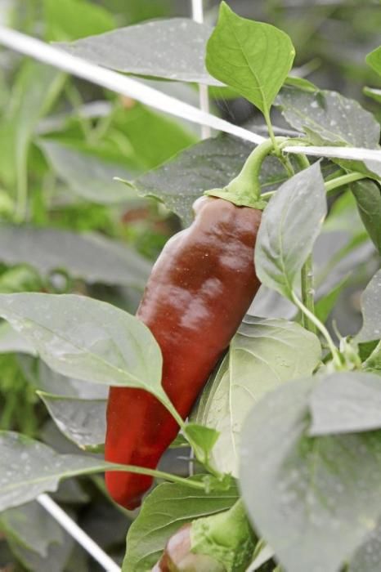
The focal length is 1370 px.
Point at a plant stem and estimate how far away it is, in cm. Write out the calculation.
Pixel: (155, 475)
Edges: (107, 464), (203, 485)
Size in pixels = √((203 − 107)² + (485 − 464)²) = 98 px
True size ≈ 4.2 cm
Depth = focal length × true size ÷ size in pixels = 1370 × 4.2 ÷ 98 = 58.7 cm
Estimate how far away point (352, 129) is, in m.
0.69
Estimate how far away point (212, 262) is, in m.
0.61
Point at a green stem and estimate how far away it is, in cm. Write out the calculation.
Pixel: (328, 183)
Edges: (261, 194), (366, 176)
Size in pixels = √((366 − 261)² + (194 − 176)²) = 107 px
True size ≈ 5.0 cm
Depth = focal length × true size ÷ size in pixels = 1370 × 5.0 ÷ 107 = 64.0 cm
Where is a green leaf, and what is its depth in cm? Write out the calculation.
Pixel: (151, 49)
Edges: (60, 46), (203, 52)
Size in pixels = √((203 − 60)² + (52 − 46)²) = 143 px
True size ≈ 7.5 cm
Depth = focal length × true size ÷ size in pixels = 1370 × 7.5 ÷ 143 = 71.9 cm
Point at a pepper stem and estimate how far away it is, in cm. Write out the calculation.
Pixel: (248, 179)
Edges: (233, 203), (275, 137)
Size in pixels = √((275 − 233)² + (203 − 137)²) = 78 px
True size ≈ 3.5 cm
Depth = focal length × true size ÷ size in pixels = 1370 × 3.5 ÷ 78 = 61.5 cm
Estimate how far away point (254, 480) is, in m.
0.49
